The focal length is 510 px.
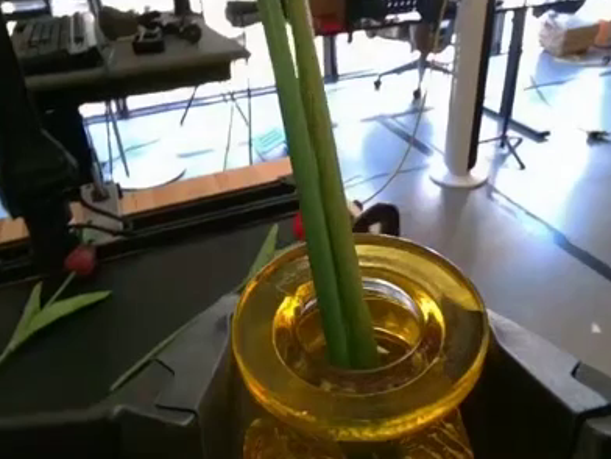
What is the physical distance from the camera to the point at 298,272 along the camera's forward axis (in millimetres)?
99

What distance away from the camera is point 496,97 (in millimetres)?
3483

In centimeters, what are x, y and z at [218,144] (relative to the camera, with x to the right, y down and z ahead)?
(-52.2, -51.3, 309.8)

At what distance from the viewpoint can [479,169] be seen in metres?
2.795

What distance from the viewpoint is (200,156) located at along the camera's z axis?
2955mm

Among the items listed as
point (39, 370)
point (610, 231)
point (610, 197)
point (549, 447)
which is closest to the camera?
point (549, 447)

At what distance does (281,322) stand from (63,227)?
62.3 centimetres

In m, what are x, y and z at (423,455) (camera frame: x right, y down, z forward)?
(0.019, 0.036, 0.080)

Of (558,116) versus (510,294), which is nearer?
(510,294)

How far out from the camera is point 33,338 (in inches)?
21.94

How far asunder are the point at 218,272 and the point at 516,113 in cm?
329.8

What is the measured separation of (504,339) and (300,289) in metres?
0.037

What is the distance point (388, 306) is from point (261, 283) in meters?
0.025

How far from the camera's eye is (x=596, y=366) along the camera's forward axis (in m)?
1.561

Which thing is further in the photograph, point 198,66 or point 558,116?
point 558,116

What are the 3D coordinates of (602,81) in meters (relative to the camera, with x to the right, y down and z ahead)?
(2.303, -1.142, 3.853)

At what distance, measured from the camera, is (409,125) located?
3.382 meters

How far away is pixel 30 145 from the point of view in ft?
1.874

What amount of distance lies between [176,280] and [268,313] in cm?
56.1

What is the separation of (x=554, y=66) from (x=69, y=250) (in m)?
4.574

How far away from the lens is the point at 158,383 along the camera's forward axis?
6.9 centimetres

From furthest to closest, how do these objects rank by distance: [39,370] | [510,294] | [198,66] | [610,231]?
[610,231] > [510,294] > [198,66] > [39,370]
